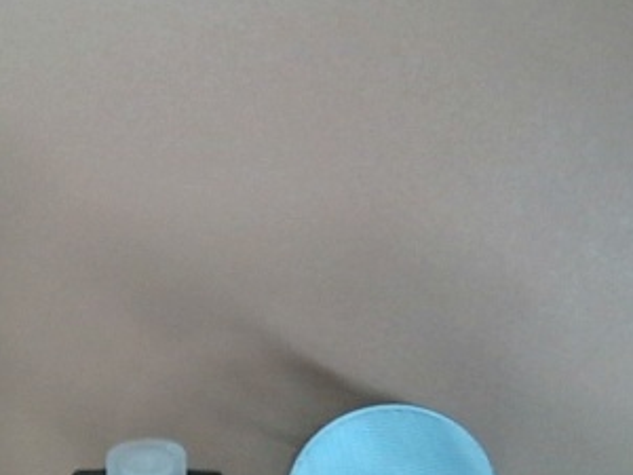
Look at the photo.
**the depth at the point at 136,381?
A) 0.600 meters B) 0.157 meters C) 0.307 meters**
C

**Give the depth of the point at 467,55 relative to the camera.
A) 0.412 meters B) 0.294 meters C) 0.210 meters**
B

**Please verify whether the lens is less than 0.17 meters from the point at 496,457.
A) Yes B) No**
B

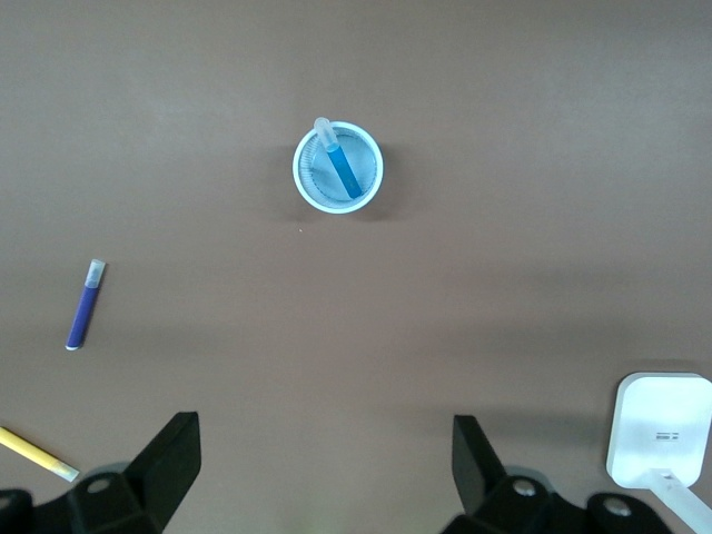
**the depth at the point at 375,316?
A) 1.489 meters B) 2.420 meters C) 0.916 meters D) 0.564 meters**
D

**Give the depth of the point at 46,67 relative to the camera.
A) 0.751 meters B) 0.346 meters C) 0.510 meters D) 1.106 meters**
C

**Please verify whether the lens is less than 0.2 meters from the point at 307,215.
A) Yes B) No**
B

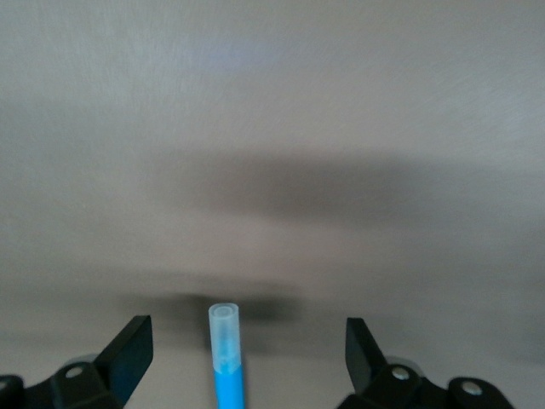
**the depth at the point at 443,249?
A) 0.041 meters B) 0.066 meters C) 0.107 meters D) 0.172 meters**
D

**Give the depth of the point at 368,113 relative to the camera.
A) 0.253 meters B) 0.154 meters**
B

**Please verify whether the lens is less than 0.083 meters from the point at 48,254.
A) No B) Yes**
A

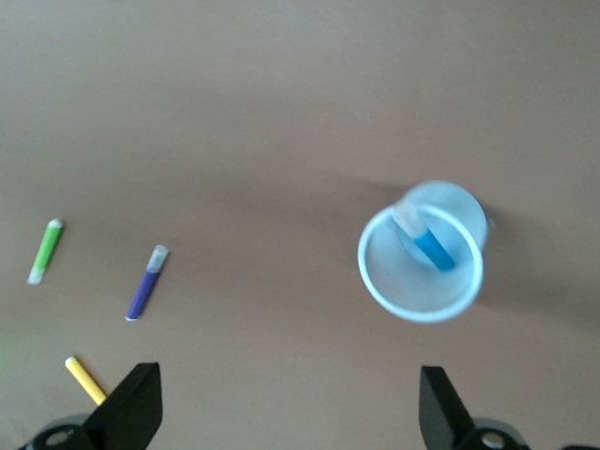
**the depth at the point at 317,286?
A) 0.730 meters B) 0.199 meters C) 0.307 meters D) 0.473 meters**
D

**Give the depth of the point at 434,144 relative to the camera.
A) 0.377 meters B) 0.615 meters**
A

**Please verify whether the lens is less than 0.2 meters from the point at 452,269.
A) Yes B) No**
B

